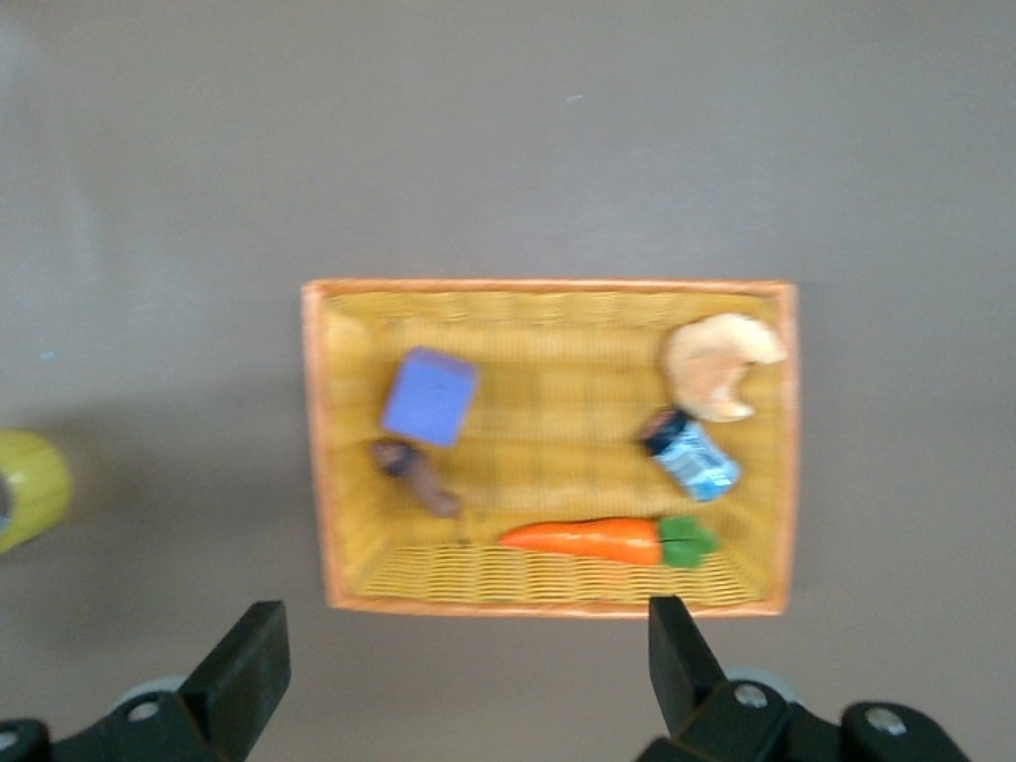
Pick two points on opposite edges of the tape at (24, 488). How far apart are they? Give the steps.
Physical span: about 9.5 cm
Edge pixels: (36, 434), (36, 535)
Apparent span = 535 - 434 = 101 px
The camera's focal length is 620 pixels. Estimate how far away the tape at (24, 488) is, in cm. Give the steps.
Depth = focal length * physical span / apparent span = 620 * 9.5 / 101 = 58.3 cm
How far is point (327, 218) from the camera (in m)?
0.56
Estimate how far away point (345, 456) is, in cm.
52.9
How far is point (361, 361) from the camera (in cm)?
54.4
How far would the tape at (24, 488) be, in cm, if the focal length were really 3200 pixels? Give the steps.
Depth = focal length * physical span / apparent span = 3200 * 9.5 / 101 = 301.0 cm
